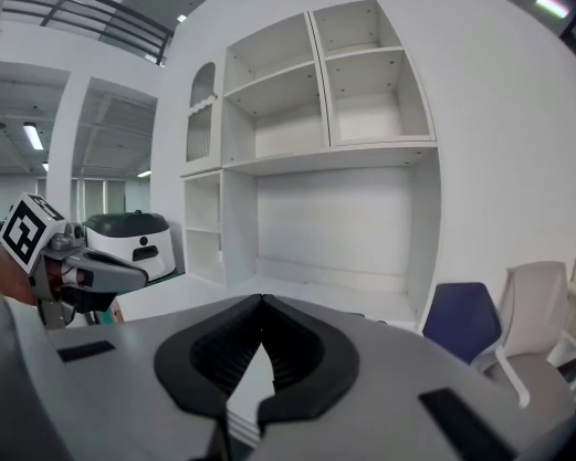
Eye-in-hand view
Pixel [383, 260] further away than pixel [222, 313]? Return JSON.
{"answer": true}
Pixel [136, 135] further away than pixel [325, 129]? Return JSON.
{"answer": true}
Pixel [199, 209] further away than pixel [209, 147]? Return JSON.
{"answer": true}
